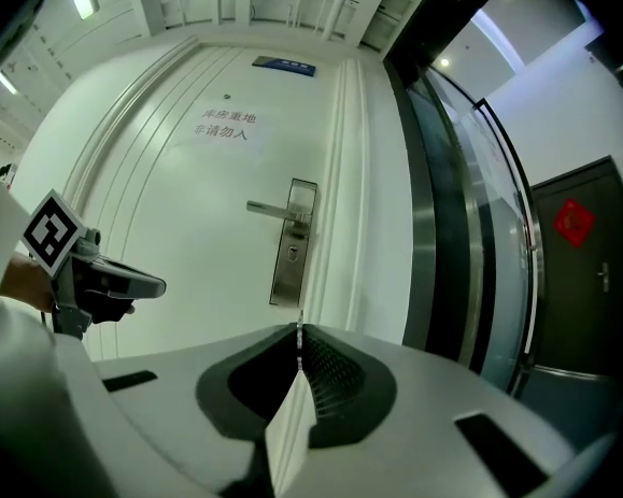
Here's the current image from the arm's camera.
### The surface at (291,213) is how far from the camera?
34.5 centimeters

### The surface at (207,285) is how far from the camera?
33.7 centimeters

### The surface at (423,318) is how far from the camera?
38.9 centimeters

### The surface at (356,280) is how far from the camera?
37.7 centimeters

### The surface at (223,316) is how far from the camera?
33.6 centimeters

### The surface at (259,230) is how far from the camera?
39.2 centimeters

